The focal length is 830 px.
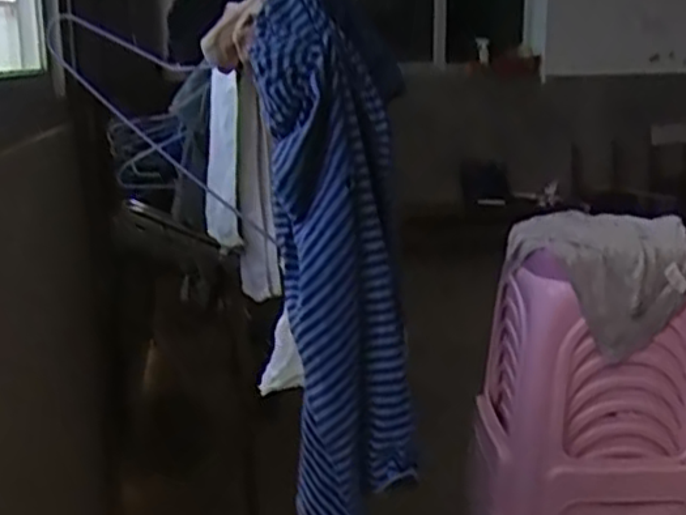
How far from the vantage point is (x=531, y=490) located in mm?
1413

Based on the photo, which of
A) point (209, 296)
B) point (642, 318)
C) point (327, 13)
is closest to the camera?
point (327, 13)

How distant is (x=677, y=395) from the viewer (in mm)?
1361

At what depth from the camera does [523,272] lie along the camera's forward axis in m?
1.436

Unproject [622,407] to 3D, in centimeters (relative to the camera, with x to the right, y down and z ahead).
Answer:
(46.1, 24.7, 137.1)

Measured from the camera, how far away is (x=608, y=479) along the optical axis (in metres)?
1.379

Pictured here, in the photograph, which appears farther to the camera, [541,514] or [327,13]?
[541,514]

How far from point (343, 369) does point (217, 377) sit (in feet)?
3.799

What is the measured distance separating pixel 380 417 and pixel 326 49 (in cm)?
25.6

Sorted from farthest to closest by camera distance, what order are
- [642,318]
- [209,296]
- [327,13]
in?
1. [209,296]
2. [642,318]
3. [327,13]

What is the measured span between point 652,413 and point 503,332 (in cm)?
30.5

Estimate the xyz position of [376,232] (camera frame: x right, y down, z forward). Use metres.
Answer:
(0.023, -0.018, 0.571)

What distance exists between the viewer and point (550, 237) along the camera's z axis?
1451mm

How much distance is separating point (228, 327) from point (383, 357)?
44.18 inches

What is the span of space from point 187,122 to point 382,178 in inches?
29.17

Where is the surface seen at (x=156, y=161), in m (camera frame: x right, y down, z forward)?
(-0.330, -0.169, 1.459)

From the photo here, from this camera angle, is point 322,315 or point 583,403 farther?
point 583,403

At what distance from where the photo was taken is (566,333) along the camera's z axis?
1382 millimetres

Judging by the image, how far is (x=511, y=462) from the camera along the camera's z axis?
4.730ft

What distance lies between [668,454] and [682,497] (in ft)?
0.250

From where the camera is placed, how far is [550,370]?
140.2cm

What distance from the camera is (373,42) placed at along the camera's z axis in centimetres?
59.4

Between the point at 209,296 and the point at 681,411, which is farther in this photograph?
the point at 209,296
